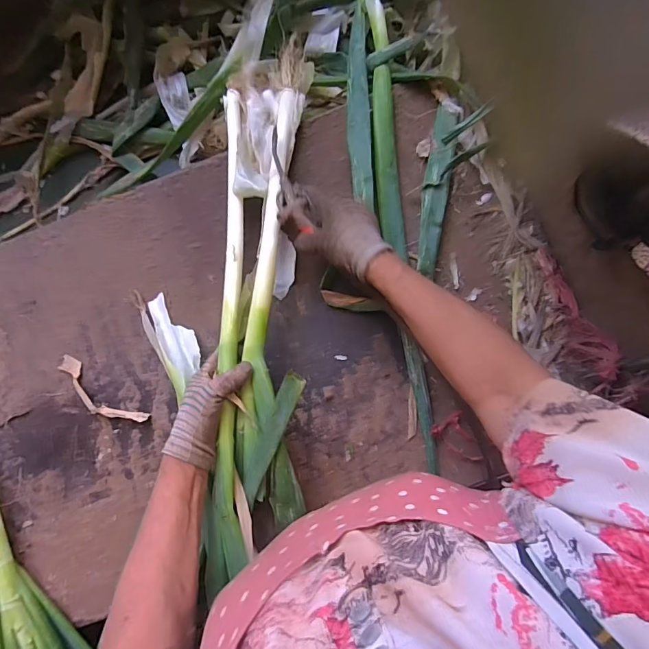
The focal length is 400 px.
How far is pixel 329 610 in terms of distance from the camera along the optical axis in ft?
0.843

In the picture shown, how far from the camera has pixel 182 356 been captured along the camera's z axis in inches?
22.69

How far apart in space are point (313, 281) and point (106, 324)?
1.063ft

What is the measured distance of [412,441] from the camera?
1.802 feet

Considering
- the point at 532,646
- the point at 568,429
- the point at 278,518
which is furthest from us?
the point at 278,518

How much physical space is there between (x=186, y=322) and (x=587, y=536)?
53.2 cm

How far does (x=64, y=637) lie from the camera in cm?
53.6

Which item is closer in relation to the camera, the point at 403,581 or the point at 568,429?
the point at 403,581

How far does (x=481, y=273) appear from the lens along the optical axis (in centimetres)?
58.4

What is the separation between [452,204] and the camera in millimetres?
594

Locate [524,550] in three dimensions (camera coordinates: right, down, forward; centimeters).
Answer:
(11.9, 13.4, 24.0)

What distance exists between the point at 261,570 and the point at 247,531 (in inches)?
5.66

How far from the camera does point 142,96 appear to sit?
815 millimetres

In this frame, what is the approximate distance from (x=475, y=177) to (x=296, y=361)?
0.372m

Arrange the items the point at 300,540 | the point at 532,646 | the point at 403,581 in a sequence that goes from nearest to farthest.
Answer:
the point at 532,646
the point at 403,581
the point at 300,540

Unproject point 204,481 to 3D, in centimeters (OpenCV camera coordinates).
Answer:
(-13.7, 17.9, 46.2)

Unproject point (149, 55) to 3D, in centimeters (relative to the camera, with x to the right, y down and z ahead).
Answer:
(-35.2, -54.3, 81.5)

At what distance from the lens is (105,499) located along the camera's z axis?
0.587m

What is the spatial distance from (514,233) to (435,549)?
45.7 centimetres

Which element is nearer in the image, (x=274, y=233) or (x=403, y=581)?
(x=403, y=581)

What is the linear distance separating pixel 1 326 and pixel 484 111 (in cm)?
74.8

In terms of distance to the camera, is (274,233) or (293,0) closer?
(274,233)

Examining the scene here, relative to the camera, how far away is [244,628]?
26.7cm
